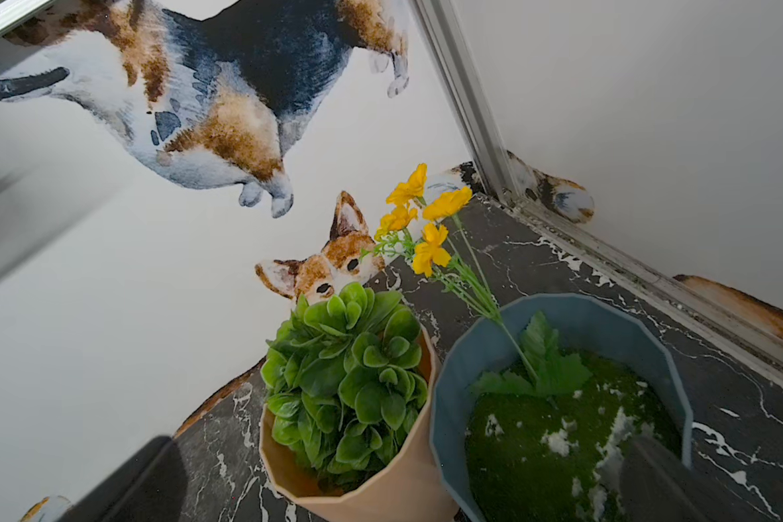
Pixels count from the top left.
Operator: Right or left — which way should the gripper go to back away from the peach pot located at (358, 514)?
Robot: right
Operator: Up or down: which image direction moves the gripper away from the peach pot located at (358, 514)?
Robot: up
